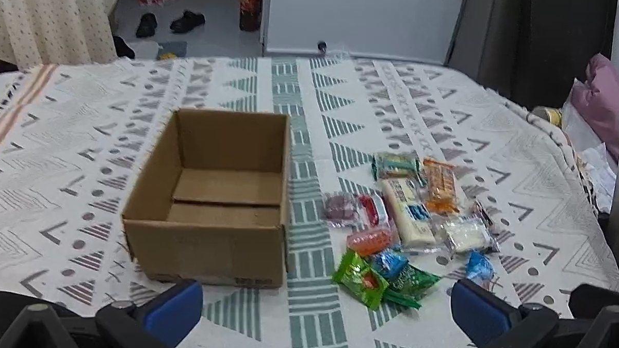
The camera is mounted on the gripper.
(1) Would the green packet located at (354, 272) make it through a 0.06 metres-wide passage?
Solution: yes
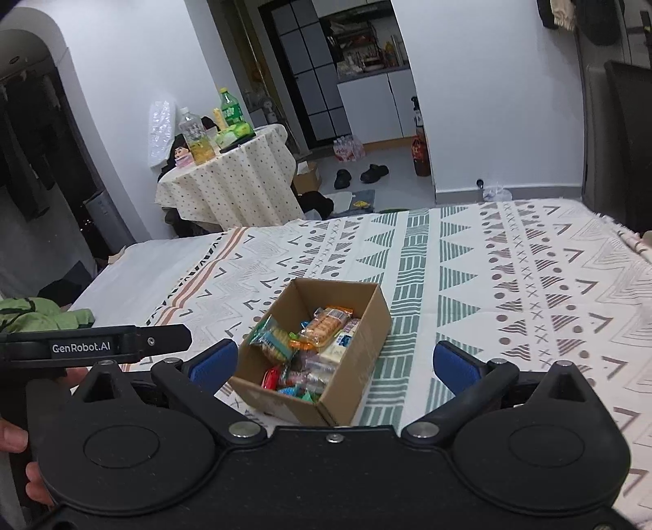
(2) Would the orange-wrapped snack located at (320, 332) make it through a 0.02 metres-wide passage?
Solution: no
